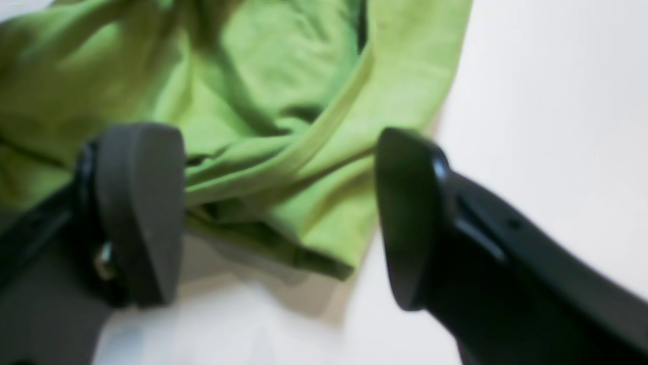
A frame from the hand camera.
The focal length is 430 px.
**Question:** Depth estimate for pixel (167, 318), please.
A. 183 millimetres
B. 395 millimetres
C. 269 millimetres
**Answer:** A

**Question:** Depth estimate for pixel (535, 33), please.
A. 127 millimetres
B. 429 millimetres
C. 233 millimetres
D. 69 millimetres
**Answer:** C

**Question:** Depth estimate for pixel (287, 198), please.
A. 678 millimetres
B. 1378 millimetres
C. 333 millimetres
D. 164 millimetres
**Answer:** D

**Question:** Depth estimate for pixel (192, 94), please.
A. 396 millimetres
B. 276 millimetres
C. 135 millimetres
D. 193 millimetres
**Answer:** D

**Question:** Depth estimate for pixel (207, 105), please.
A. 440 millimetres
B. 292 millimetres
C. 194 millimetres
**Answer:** C

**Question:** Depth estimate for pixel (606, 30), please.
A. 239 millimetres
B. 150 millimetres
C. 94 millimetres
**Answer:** A

